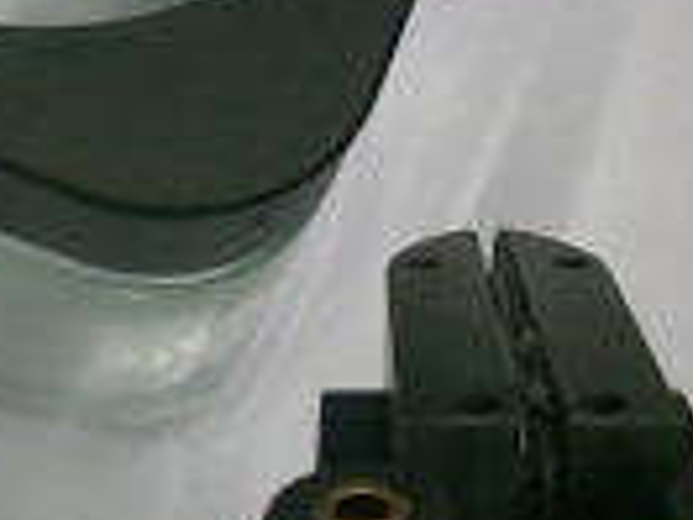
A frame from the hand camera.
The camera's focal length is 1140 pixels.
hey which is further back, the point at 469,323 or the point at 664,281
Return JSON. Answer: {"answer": "point at 664,281"}
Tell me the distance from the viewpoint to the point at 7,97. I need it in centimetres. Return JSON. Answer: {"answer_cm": 8.2}
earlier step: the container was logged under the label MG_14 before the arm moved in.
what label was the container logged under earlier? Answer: it was logged under MG_14.
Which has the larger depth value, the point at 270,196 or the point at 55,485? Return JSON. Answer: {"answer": "point at 55,485"}
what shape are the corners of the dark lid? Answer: the corner in view is smoothly rounded.
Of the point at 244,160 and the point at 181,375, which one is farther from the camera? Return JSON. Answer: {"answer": "point at 181,375"}
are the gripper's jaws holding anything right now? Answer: no, nothing's in them
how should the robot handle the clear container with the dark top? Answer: grip it gently and keep it steady, since the clear part could be breakable.
